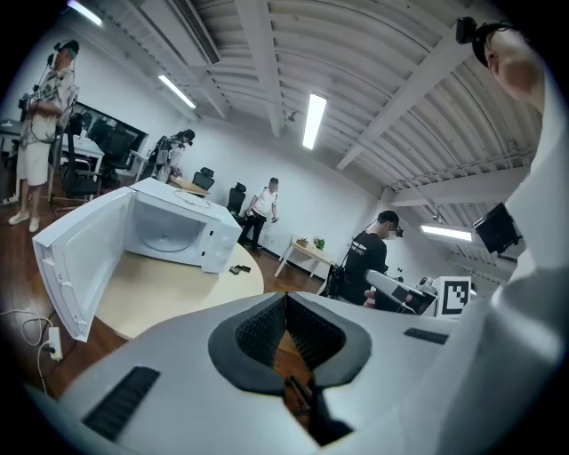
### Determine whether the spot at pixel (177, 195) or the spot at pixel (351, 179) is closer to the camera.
the spot at pixel (177, 195)

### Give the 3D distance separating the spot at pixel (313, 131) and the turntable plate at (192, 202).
2.0m

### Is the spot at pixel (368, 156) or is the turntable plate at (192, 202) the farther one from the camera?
the spot at pixel (368, 156)

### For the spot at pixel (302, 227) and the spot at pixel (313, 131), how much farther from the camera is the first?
1.5m

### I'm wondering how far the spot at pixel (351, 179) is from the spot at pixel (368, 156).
0.7m

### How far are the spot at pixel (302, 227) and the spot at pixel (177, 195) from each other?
2.9m

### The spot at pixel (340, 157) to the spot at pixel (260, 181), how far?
2.0m

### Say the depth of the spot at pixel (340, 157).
2.9m

